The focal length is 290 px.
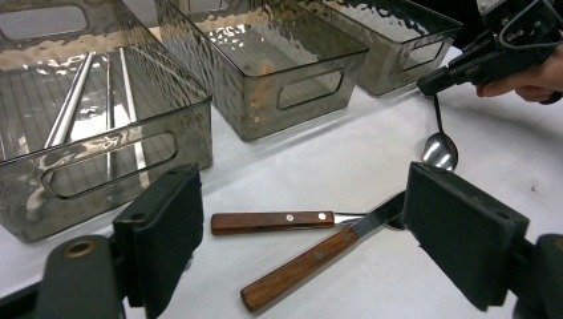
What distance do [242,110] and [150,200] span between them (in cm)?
20.5

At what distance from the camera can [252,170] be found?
0.892 feet

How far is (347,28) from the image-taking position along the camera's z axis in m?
0.374

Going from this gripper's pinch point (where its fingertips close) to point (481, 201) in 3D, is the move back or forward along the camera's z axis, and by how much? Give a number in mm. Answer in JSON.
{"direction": "back", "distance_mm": 42}

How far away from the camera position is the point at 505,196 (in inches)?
11.34

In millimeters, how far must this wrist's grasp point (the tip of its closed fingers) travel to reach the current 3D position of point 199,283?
130

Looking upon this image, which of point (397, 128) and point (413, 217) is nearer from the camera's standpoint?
point (413, 217)

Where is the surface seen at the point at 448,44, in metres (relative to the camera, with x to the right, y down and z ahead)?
(0.237, -0.164, 0.406)

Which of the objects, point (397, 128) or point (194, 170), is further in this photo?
point (397, 128)

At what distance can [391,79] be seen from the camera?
0.371 m

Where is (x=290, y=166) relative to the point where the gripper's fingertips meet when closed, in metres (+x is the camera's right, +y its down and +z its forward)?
(-0.001, -0.001, 0.167)

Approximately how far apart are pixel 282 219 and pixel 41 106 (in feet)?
0.906

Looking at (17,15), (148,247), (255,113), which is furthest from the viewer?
(17,15)

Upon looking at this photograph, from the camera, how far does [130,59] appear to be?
0.372 m

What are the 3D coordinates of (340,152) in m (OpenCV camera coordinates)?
(0.062, -0.008, 0.303)

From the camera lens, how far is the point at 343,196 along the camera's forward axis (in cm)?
26.4

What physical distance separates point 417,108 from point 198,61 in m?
0.282

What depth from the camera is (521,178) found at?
12.14 inches

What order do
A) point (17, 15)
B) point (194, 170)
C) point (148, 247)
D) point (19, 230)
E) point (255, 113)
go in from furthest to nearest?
point (17, 15) > point (255, 113) > point (19, 230) > point (194, 170) > point (148, 247)

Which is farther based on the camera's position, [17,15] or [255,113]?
[17,15]

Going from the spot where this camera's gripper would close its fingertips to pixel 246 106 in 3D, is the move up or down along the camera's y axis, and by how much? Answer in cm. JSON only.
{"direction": "up", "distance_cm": 5.6}

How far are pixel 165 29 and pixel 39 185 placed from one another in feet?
0.942

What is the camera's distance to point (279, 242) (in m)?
0.224

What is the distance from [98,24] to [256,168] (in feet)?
0.932

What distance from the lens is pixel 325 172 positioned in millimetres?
282

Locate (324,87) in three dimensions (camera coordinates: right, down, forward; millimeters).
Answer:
(48, -81, 318)

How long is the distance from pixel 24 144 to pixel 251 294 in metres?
0.246
